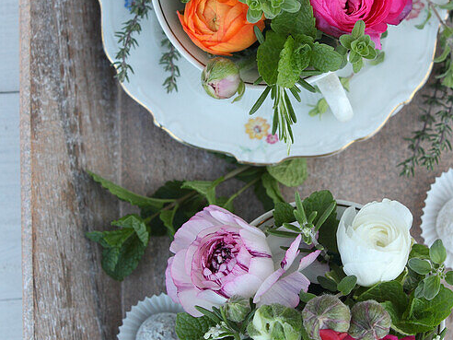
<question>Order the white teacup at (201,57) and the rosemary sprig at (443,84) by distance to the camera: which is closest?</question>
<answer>white teacup</answer>
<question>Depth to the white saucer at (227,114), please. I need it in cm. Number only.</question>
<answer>48.9</answer>
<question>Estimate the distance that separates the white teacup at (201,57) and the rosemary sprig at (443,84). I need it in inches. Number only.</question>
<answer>5.5</answer>
